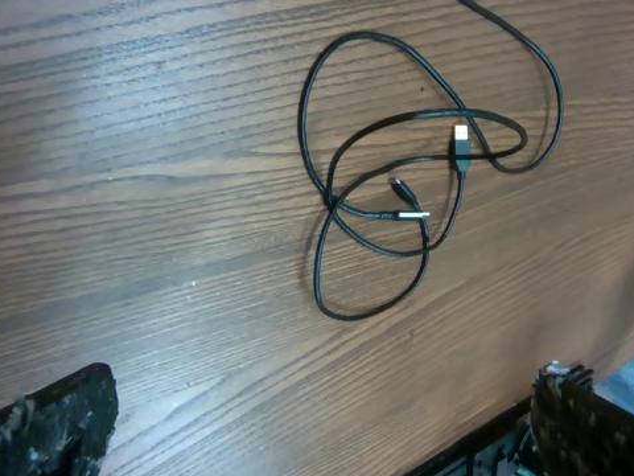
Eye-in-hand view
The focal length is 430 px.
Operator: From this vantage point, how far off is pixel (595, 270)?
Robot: 55.9 cm
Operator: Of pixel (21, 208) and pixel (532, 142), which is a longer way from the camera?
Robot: pixel (532, 142)
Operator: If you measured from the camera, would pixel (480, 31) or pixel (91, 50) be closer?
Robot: pixel (91, 50)
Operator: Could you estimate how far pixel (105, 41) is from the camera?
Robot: 24.6 cm
